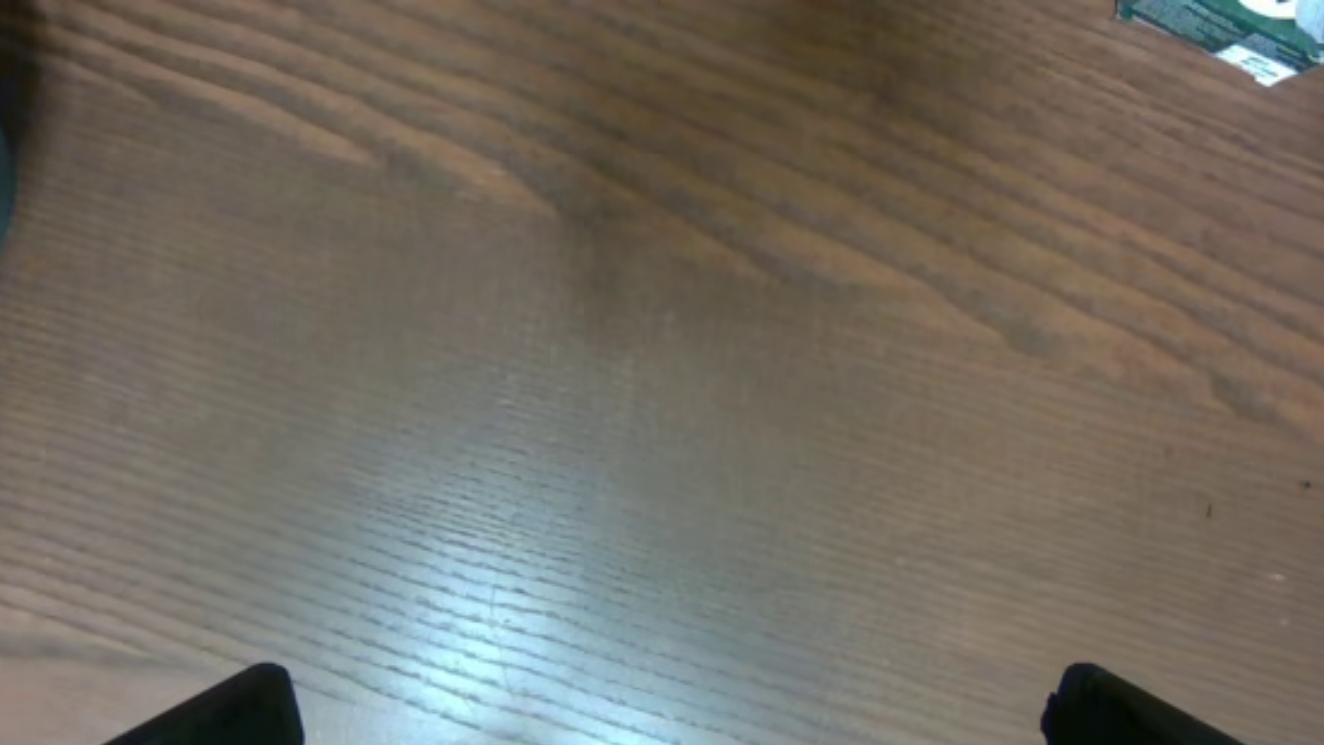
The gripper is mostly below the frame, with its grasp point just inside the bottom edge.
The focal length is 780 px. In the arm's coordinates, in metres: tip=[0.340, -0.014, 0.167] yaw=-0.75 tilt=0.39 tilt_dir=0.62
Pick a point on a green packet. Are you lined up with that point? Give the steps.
Green packet: pixel (1272, 37)
Spot straight below the gripper: (620, 496)
Gap right in the picture ≈ 0.208 m
Gap up in the picture ≈ 0.153 m
Picture right, in the arm's axes = (cos(yaw), sin(yaw)) = (cos(-0.75), sin(-0.75)) = (0.732, -0.682)
Picture up, in the arm's axes = (-sin(yaw), cos(yaw)) = (0.682, 0.732)
Move = gap right × picture right + gap up × picture up = 0.208 × (0.732, -0.682) + 0.153 × (0.682, 0.732) = (0.257, -0.030) m
Target = tip + move = (0.340, -0.014) + (0.257, -0.030) = (0.597, -0.044) m
Length of the move = √(0.257² + (-0.030)²) = 0.259 m
Lined up (within 0.02 m)? 0.259 ≥ 0.02, so no
